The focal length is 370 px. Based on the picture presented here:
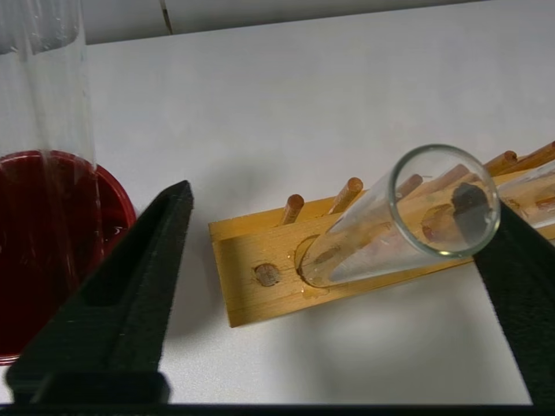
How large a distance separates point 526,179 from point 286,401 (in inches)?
7.05

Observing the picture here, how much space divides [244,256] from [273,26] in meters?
0.236

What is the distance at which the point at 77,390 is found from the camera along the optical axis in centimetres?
6.2

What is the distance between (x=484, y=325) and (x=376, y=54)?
22.7cm

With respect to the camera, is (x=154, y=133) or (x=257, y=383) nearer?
(x=257, y=383)

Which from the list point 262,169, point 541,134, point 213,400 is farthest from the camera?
point 541,134

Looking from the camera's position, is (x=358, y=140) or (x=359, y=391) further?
(x=358, y=140)

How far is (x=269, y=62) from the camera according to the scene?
0.301 meters

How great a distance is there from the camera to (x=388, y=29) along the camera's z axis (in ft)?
1.062

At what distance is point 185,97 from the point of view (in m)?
0.284

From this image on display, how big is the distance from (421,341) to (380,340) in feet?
0.090

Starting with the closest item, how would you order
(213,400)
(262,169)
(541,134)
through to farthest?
1. (213,400)
2. (262,169)
3. (541,134)

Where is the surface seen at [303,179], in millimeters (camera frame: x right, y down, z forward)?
(19, -21, 268)

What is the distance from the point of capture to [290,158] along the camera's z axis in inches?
10.73

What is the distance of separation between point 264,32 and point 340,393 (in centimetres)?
27.8

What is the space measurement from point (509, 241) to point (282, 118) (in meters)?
0.213

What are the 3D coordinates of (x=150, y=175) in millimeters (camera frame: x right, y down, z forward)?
(-87, -22, 260)

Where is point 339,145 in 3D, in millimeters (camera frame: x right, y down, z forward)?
(47, -47, 279)

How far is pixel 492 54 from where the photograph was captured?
0.324 metres

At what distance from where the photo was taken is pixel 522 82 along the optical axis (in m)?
0.315

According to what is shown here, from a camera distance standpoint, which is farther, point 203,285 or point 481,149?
point 481,149

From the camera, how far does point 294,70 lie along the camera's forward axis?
0.985ft

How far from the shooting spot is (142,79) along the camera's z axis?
0.940 feet
